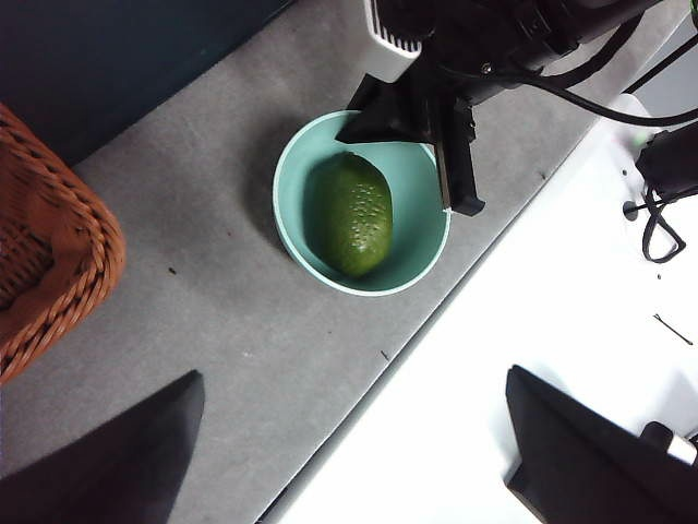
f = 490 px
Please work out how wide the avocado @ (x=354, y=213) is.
around 5.3 centimetres
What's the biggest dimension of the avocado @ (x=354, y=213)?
around 8.6 centimetres
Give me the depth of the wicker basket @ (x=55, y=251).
around 27.8 centimetres
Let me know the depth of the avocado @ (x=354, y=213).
around 31.7 centimetres
